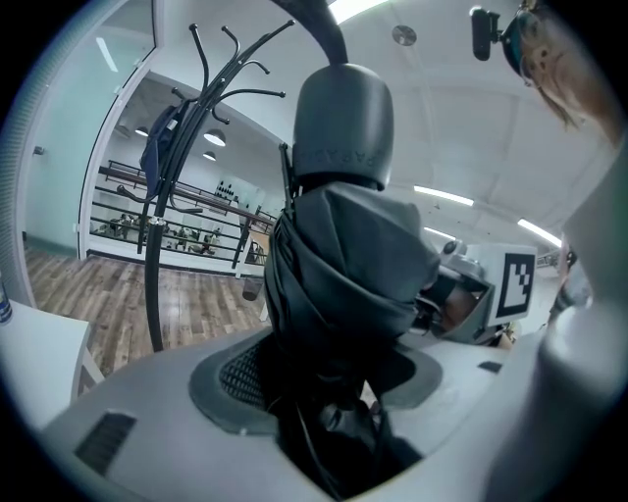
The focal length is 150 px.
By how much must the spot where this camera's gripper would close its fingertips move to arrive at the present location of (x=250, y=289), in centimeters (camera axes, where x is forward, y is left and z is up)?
(174.0, 89.4, -46.9)

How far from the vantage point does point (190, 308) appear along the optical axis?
112.4 centimetres

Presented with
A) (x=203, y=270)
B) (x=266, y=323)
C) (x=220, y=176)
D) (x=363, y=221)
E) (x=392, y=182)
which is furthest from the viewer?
(x=220, y=176)

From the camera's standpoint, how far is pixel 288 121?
1.782 meters

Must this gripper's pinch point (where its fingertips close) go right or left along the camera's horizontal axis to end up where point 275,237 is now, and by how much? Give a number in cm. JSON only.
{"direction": "left", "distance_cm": 3.1}

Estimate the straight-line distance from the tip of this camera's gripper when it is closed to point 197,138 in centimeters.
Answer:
613.9

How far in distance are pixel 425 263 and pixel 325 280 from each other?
0.051 metres

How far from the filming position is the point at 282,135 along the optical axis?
71.76 inches

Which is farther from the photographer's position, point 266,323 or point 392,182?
point 392,182

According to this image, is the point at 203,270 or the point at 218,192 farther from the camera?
the point at 218,192

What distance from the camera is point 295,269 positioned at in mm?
75

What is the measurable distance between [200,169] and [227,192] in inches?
72.34

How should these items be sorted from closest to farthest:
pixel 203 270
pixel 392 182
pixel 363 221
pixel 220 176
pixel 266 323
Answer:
pixel 363 221, pixel 266 323, pixel 203 270, pixel 392 182, pixel 220 176

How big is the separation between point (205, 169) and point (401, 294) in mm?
7420

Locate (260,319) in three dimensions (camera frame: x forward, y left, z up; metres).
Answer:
(1.529, 0.637, -0.777)

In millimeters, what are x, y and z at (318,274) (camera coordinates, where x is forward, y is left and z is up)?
(70, -1, -11)

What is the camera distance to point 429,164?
2496 millimetres

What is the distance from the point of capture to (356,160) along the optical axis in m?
0.072

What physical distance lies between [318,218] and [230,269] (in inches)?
97.45

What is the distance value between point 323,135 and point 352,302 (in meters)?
0.089

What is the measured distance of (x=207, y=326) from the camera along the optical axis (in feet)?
3.457

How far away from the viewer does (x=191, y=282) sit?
1.459 m

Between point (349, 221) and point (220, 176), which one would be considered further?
point (220, 176)

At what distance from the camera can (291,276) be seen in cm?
7.4

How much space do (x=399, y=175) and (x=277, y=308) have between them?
446.0 centimetres

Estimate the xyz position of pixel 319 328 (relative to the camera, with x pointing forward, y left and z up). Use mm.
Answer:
(73, -1, -42)

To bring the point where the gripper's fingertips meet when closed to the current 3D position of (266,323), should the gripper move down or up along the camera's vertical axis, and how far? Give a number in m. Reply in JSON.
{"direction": "down", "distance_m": 0.756}
